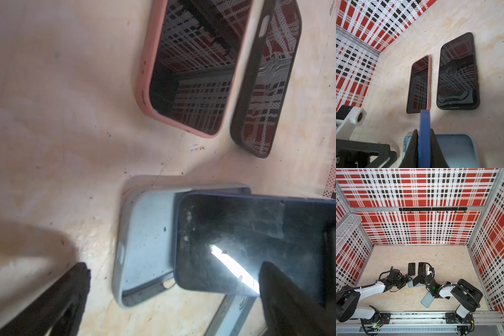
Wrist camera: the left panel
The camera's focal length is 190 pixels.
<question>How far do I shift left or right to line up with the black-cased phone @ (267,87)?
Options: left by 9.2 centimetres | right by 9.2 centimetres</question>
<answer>right by 9.2 centimetres</answer>
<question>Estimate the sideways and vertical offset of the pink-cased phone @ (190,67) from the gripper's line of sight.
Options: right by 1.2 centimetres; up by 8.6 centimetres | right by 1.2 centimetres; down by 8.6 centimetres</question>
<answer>right by 1.2 centimetres; up by 8.6 centimetres</answer>
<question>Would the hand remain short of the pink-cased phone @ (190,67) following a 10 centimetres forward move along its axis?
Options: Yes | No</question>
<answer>No</answer>
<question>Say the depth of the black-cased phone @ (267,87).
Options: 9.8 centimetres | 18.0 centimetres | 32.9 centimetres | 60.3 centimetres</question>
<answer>18.0 centimetres</answer>
